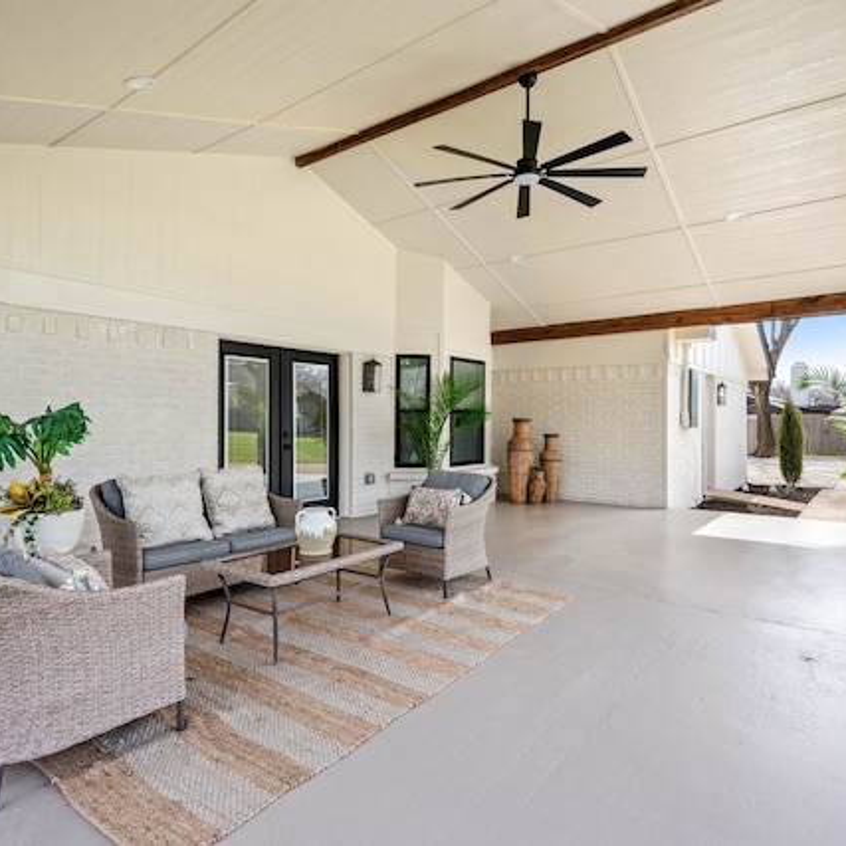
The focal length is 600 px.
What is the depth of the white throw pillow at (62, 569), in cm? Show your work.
Edge pixels: (25, 557), (109, 586)
Physical span ≈ 36.1 cm
Apparent span = √((109 − 25)² + (586 − 557)²) = 89 px
Distance from the camera = focal length × physical span ÷ apparent span = 600 × 36.1 ÷ 89 = 243.4 cm
